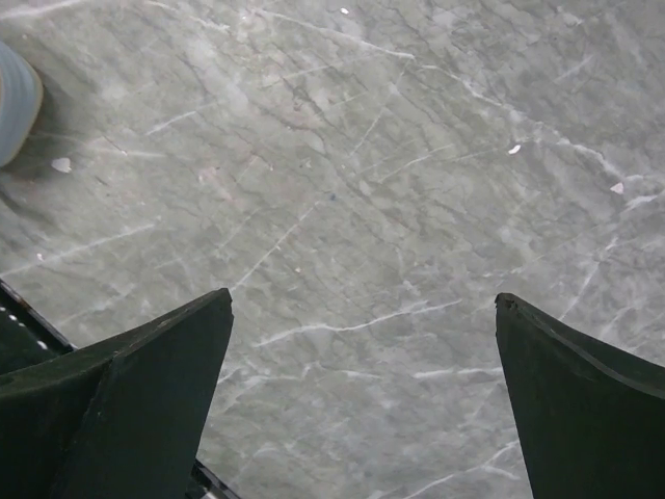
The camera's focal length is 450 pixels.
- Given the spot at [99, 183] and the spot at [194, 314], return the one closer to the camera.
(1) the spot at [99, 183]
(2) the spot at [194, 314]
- (2)
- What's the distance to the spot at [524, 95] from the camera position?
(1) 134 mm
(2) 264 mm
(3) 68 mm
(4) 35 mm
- (2)
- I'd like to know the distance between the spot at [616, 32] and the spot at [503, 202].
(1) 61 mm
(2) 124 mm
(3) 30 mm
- (2)
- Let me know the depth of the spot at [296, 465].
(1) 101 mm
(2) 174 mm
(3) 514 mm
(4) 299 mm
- (4)
